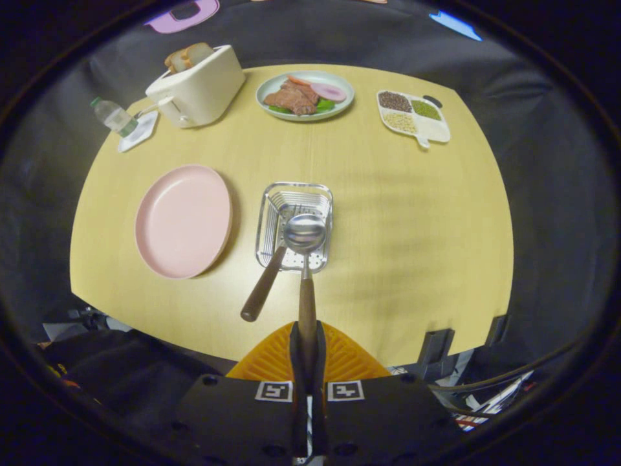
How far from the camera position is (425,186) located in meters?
0.328

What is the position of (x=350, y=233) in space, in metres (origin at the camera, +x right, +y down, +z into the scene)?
(0.059, 0.001, 0.312)

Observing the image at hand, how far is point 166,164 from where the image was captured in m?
0.354

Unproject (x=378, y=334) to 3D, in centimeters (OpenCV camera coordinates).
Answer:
(10.4, 17.7, 27.6)

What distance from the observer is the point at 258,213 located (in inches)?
12.80

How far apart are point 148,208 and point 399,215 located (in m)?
0.453

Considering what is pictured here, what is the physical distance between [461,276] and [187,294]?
1.543 ft

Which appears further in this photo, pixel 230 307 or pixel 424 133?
pixel 424 133

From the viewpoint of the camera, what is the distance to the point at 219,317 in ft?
0.957

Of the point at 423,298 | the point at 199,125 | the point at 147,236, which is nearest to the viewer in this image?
the point at 423,298

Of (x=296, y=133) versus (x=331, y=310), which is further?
(x=296, y=133)

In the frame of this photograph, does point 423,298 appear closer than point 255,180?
Yes

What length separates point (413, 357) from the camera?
0.261m

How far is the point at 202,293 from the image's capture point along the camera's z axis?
30.1cm

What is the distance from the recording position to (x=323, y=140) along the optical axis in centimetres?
35.0

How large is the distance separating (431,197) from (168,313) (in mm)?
526

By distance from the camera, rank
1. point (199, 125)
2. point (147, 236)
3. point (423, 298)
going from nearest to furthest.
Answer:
point (423, 298)
point (147, 236)
point (199, 125)

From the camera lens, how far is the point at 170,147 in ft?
1.194

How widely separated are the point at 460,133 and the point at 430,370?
790 millimetres

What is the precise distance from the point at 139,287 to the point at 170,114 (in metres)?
0.404

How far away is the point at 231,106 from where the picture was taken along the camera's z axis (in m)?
0.379

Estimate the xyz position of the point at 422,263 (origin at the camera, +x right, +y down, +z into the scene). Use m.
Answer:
(0.176, 0.054, 0.299)

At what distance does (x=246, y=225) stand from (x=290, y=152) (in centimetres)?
16.4
